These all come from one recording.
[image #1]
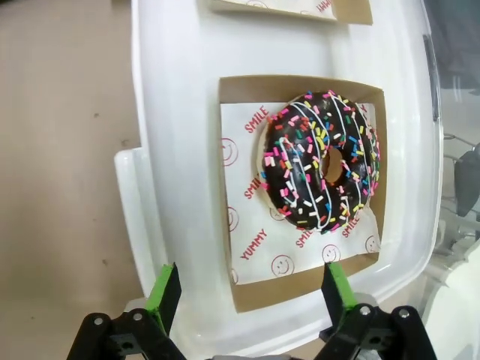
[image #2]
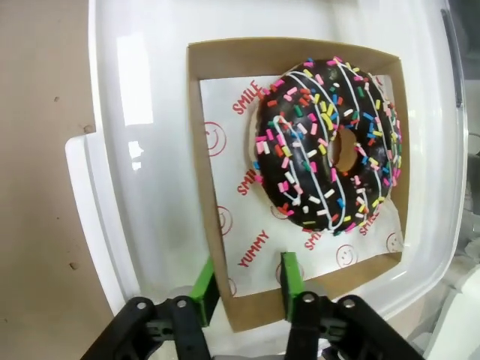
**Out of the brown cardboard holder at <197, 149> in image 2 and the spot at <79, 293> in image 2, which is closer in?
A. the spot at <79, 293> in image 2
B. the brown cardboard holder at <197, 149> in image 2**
B. the brown cardboard holder at <197, 149> in image 2

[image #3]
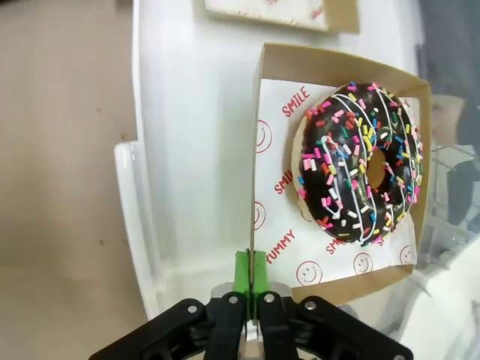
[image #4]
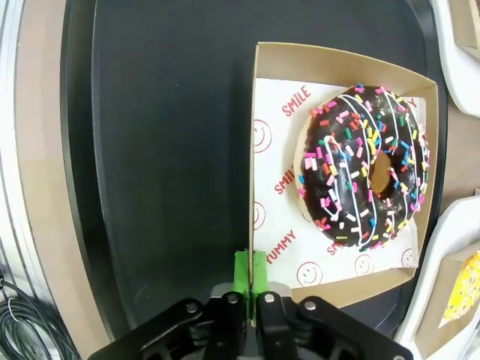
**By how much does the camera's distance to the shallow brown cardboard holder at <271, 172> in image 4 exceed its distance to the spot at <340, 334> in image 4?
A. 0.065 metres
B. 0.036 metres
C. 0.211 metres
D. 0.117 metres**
A. 0.065 metres

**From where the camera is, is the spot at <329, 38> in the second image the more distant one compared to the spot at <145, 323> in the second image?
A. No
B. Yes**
B. Yes

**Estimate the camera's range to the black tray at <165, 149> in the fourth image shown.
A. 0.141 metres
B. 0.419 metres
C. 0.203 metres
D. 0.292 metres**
A. 0.141 metres

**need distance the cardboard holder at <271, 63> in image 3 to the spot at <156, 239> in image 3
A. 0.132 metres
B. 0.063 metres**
A. 0.132 metres

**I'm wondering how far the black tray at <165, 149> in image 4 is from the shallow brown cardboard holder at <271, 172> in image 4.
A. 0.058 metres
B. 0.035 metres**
A. 0.058 metres

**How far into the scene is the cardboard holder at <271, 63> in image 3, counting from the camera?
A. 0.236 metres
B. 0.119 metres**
B. 0.119 metres

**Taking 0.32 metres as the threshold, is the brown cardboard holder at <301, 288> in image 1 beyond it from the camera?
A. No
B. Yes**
A. No

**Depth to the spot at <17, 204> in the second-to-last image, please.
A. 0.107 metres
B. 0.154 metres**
B. 0.154 metres

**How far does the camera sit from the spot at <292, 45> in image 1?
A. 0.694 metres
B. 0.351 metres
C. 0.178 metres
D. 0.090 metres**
C. 0.178 metres

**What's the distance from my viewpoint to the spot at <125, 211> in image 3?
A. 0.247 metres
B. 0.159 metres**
B. 0.159 metres

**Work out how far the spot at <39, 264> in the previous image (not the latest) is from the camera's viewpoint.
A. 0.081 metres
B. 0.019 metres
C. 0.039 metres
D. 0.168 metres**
D. 0.168 metres

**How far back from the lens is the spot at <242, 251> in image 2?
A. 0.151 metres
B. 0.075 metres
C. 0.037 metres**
A. 0.151 metres

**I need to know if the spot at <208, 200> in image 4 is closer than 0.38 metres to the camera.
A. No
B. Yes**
B. Yes

